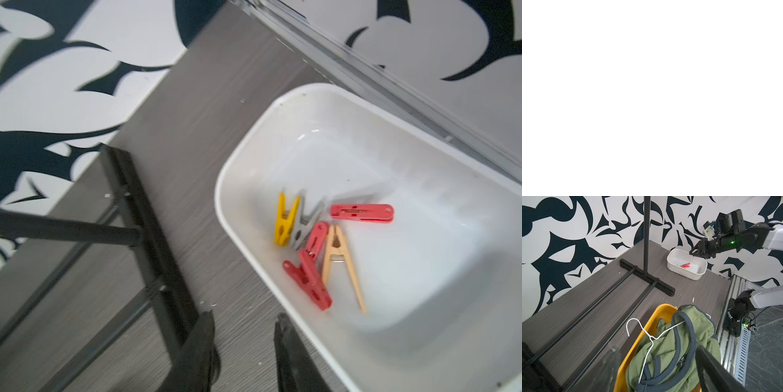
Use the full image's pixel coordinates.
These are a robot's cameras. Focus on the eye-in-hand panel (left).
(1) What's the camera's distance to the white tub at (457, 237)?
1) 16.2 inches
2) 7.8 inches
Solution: 2
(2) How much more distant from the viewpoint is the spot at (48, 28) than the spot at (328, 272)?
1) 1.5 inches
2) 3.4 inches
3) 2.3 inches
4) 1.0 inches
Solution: 2
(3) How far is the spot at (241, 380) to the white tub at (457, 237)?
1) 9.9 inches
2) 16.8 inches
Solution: 1
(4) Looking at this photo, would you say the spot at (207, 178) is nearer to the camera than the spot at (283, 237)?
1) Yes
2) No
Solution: 2
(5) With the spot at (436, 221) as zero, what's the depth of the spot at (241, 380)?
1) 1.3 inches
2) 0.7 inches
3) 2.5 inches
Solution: 1
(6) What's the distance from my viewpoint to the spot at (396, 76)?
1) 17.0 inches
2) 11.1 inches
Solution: 2
